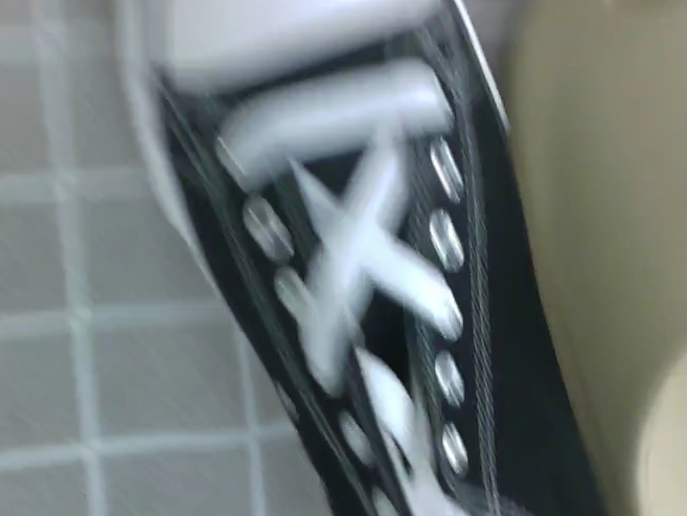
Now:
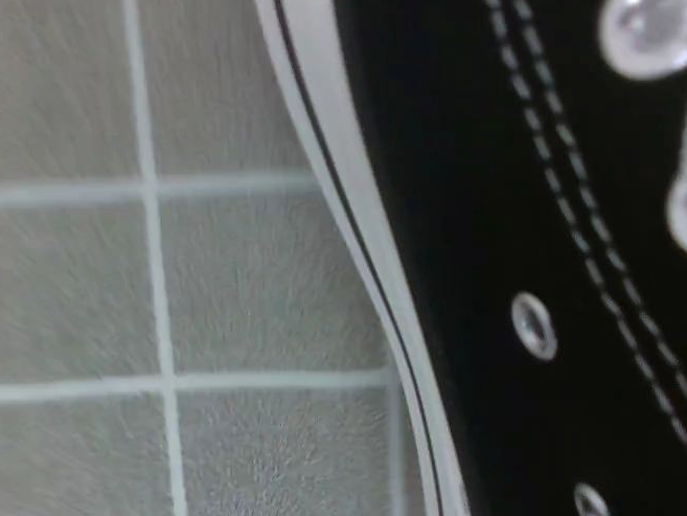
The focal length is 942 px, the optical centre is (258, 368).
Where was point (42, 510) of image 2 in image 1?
out of view
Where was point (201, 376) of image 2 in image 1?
[117, 443]
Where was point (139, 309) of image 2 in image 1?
[70, 399]
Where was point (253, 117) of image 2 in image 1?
[151, 264]
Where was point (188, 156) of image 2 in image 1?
[105, 291]
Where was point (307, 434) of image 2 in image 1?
[193, 481]
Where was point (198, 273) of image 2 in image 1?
[112, 372]
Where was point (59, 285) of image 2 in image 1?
[9, 384]
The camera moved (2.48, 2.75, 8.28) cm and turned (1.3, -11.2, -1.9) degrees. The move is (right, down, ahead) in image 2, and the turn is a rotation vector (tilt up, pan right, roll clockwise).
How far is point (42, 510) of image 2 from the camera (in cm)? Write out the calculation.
Match in image 1: out of view, so can't triangulate
Depth by eye ~ 21.5 cm
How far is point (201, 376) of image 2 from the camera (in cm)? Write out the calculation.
Match in image 1: (117, 443)
Lens distortion: small
With the camera's turn undone = (117, 443) rotated by (-1.3, 11.2, 1.9) degrees = (299, 462)
Parallax in x = 299 - 201 = 98 px
Pixels from centre = 299 - 258 = 41 px
Depth = (focal length * move right - pixels from centre * move ahead) / parallax = (942 * 2.48 - 41 * 8.28) / 98 = (2336.16 - 339.48) / 98 = 1996.68 / 98 = 20.4 cm
